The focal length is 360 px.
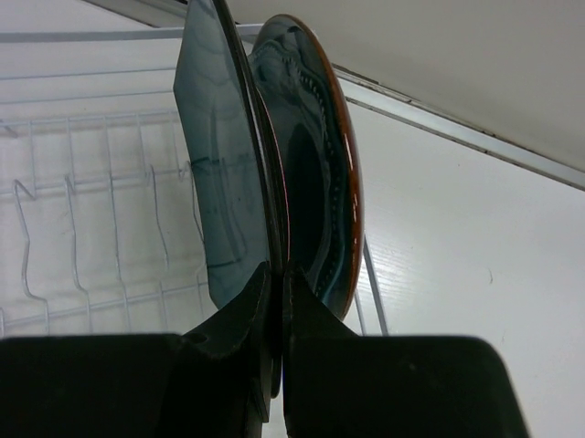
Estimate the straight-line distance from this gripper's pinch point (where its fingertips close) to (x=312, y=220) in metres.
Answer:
0.05

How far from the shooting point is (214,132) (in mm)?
181

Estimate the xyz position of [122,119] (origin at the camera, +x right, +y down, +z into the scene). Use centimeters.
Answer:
(-17.2, -10.3, 35.9)

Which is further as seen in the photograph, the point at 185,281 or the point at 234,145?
the point at 185,281

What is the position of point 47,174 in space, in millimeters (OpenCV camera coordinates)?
(-228, -44, 331)

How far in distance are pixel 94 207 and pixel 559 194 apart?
55.6cm

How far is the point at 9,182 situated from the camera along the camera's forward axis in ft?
1.06

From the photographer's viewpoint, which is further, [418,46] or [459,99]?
[459,99]

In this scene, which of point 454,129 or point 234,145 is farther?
point 454,129

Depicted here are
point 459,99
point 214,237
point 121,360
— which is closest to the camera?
point 121,360

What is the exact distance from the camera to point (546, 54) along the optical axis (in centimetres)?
34.8

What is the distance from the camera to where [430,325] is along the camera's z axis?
0.39 metres

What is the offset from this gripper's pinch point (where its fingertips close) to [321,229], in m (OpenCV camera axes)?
(0.019, -0.015, 0.034)

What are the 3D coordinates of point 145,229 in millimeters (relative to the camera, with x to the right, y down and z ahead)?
(-141, 7, 343)

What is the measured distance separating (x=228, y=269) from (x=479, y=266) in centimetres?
33.2

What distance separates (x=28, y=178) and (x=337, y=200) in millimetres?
309

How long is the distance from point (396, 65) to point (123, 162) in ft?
1.03

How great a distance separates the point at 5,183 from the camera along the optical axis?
32.2 cm

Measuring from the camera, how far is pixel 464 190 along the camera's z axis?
1.433ft

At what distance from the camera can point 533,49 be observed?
0.35m

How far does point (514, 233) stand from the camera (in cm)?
44.2

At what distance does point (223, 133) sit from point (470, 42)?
0.31 m

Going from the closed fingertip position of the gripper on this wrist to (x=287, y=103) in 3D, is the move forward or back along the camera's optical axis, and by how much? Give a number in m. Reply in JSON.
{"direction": "forward", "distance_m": 0.050}

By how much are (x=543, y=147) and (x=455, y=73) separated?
0.618ft

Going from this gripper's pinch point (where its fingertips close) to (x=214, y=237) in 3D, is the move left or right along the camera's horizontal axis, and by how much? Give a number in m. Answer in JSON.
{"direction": "left", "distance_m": 0.044}

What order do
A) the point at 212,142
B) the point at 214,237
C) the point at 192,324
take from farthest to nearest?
the point at 192,324, the point at 214,237, the point at 212,142

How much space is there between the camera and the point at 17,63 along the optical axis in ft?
1.13
